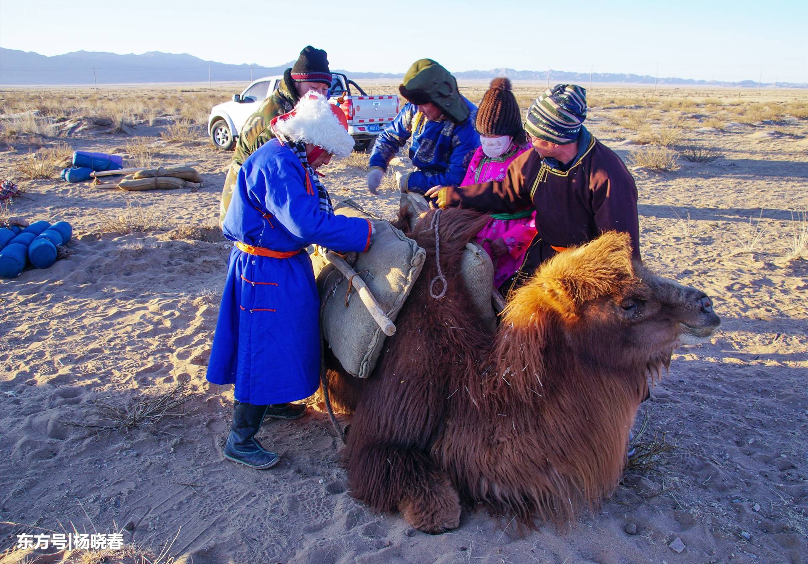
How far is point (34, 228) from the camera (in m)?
6.855
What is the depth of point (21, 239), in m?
6.438
